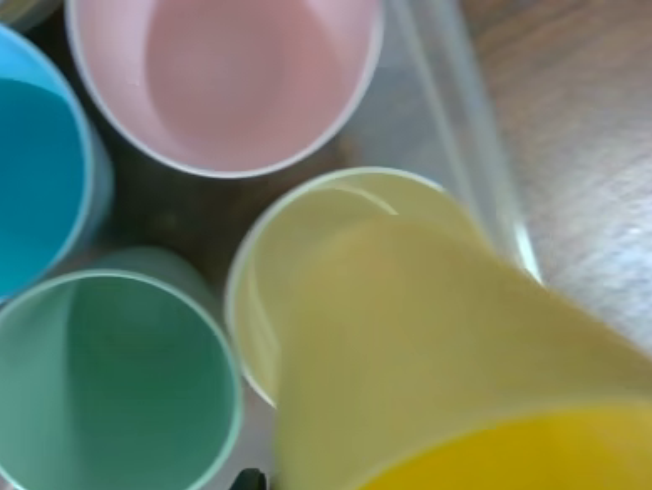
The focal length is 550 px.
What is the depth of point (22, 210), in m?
0.223
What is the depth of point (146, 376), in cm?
21.1
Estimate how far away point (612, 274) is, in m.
0.252
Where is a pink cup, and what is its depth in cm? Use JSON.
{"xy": [227, 81], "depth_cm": 22.0}
